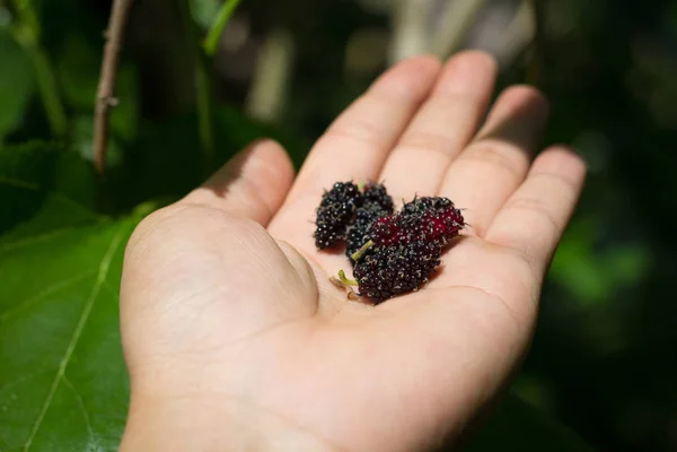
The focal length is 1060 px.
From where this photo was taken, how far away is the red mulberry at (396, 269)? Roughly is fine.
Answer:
About 271 mm
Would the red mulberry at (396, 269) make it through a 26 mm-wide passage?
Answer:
Yes
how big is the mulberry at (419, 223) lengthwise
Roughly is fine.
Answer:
About 25 mm
